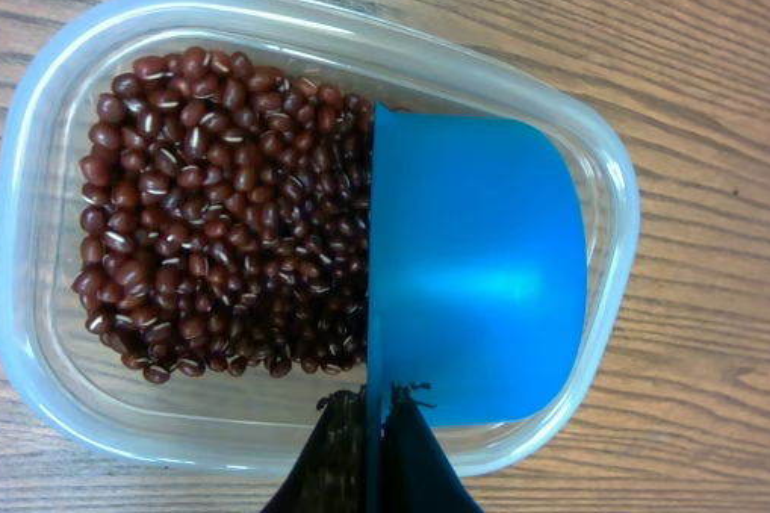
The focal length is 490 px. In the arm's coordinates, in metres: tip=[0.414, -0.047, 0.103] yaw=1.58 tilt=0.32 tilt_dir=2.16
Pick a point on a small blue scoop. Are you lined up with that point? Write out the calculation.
Small blue scoop: pixel (477, 253)
Going straight down, the gripper lands at: (327, 292)
Gap right in the image ≈ 0.024 m
Gap up in the image ≈ 0.028 m
Image right, in the arm's axes = (cos(yaw), sin(yaw)) = (cos(1.58), sin(1.58)) = (-0.009, 1.000)
Image up, in the arm's axes = (-sin(yaw), cos(yaw)) = (-1.000, -0.009)
Move = gap right × image right + gap up × image up = 0.024 × (-0.009, 1.000) + 0.028 × (-1.000, -0.009) = (-0.028, 0.024) m
Goal = tip + move = (0.414, -0.047) + (-0.028, 0.024) = (0.386, -0.023) m
Distance to move = √((-0.028)² + 0.024²) = 0.037 m
Lined up (within 0.02 m)? 0.037 ≥ 0.02, so no
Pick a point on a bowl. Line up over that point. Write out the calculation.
Bowl: pixel (135, 412)
Going straight down, the gripper lands at: (327, 292)
Gap right in the image ≈ -0.054 m
Gap up in the image ≈ -0.019 m
Image right, in the arm's axes = (cos(yaw), sin(yaw)) = (cos(1.58), sin(1.58)) = (-0.009, 1.000)
Image up, in the arm's axes = (-sin(yaw), cos(yaw)) = (-1.000, -0.009)
Move = gap right × image right + gap up × image up = -0.054 × (-0.009, 1.000) + (-0.019) × (-1.000, -0.009) = (0.019, -0.054) m
Goal = tip + move = (0.414, -0.047) + (0.019, -0.054) = (0.433, -0.101) m
Distance to move = √(0.019² + (-0.054)²) = 0.057 m
Lined up before moving (within 0.02 m)? 0.057 ≥ 0.02, so no
